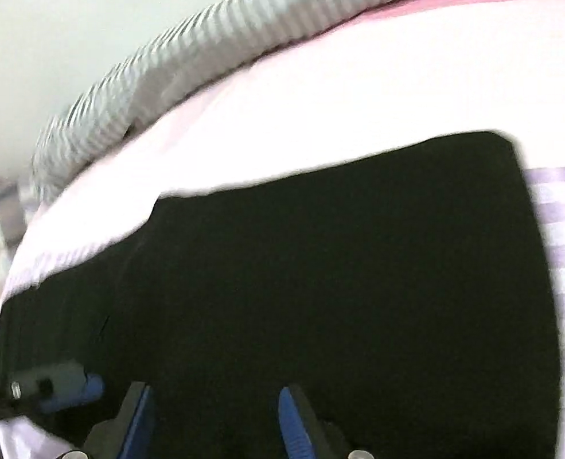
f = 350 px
Q: I'd like to know which is nearer the camera: pixel column 267, row 294 or pixel column 43, row 136.
A: Pixel column 267, row 294.
Q: camera to pixel column 291, row 101 distance pls
A: 33.3 cm.
Q: What distance separates pixel column 334, row 167 from the camera?
A: 24.4 cm.
